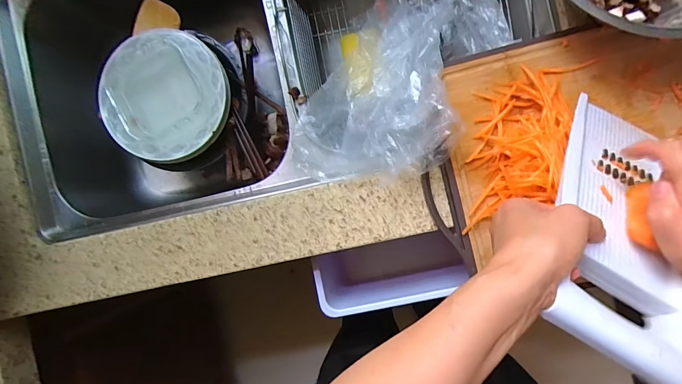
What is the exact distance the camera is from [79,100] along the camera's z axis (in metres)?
0.582

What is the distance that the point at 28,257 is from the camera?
19.56 inches

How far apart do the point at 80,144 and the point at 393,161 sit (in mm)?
502

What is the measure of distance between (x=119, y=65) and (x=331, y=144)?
0.336 metres

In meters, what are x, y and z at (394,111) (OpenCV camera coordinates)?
(0.064, -0.097, 0.436)

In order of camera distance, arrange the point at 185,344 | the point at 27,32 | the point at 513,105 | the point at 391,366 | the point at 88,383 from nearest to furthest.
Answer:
the point at 391,366 → the point at 513,105 → the point at 27,32 → the point at 88,383 → the point at 185,344

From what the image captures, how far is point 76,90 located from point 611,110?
753mm

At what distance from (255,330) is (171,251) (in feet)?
2.577

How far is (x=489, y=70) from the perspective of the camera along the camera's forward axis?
43.0 centimetres

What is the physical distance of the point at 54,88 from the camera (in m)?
0.547

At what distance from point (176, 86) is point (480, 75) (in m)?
0.433

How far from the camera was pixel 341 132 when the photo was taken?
1.660ft

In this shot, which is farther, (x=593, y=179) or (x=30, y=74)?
(x=30, y=74)

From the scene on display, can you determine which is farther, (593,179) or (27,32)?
(27,32)

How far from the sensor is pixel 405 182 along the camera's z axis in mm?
459

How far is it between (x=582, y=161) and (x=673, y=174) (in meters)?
0.082

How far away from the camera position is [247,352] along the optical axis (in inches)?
45.54

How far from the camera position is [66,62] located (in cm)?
56.2

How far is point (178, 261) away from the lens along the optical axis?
491mm

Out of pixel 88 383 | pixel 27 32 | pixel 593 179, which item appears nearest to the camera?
pixel 593 179

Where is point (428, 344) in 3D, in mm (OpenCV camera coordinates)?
(58, 101, 240)

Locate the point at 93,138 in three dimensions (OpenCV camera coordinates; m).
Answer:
(-0.408, -0.088, 0.600)

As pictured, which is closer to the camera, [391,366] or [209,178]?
[391,366]
